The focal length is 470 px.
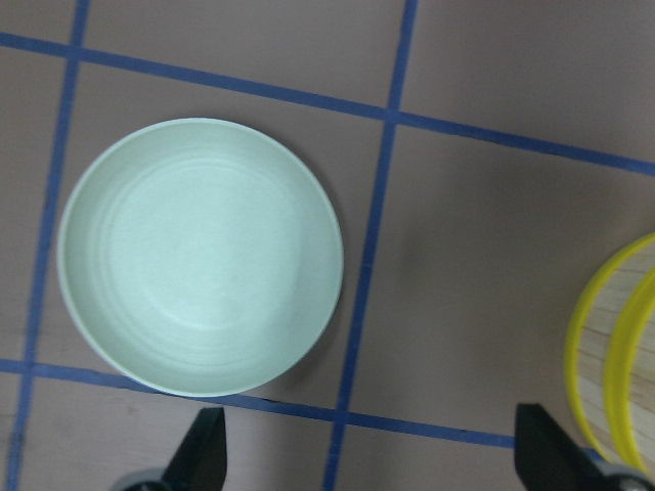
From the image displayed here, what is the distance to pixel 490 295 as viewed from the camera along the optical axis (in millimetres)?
380

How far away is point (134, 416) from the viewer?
0.366 metres

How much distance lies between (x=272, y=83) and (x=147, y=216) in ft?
0.455

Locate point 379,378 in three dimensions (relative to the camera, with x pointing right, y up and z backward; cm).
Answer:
(3.8, -10.7, -37.7)

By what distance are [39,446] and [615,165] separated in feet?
1.659

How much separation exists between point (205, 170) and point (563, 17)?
0.307 m

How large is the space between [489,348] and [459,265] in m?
0.072

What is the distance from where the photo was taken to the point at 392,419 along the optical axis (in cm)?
37.9

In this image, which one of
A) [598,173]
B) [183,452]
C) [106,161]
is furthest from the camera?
[598,173]

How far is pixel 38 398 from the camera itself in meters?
0.361

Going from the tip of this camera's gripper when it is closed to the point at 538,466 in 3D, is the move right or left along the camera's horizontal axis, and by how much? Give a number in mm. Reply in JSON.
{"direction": "right", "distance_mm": 46}

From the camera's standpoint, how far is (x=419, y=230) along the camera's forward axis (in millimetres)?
375

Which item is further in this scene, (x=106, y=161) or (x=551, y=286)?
(x=551, y=286)

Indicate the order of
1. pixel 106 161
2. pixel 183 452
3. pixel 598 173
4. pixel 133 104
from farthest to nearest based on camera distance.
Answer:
pixel 598 173
pixel 133 104
pixel 106 161
pixel 183 452

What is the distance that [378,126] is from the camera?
370 millimetres

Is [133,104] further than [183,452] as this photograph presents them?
Yes

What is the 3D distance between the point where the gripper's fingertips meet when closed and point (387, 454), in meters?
0.247

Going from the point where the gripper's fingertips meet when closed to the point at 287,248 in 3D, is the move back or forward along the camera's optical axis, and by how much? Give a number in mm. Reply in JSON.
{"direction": "forward", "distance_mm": 203}

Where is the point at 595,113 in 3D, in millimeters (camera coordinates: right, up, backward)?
(212, 106, -380)

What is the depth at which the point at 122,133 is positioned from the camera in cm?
35.8

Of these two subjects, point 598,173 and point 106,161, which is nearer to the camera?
point 106,161

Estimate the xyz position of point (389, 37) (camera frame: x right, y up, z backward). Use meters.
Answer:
(0.045, 0.161, -0.368)

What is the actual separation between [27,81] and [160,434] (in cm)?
28.6

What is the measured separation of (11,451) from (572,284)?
0.460 m

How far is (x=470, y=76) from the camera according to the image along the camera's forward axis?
37.3cm

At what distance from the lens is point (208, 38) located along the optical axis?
14.14 inches

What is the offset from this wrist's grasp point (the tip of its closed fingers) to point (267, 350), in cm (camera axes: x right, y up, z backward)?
(-6.1, -2.2, -19.9)
